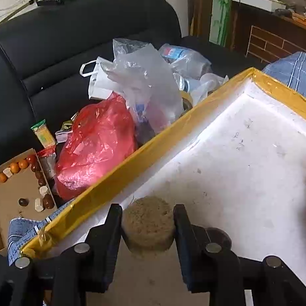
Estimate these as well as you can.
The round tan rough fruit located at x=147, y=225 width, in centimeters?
2.6 cm
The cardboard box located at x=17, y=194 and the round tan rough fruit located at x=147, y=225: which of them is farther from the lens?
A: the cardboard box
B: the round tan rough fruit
A
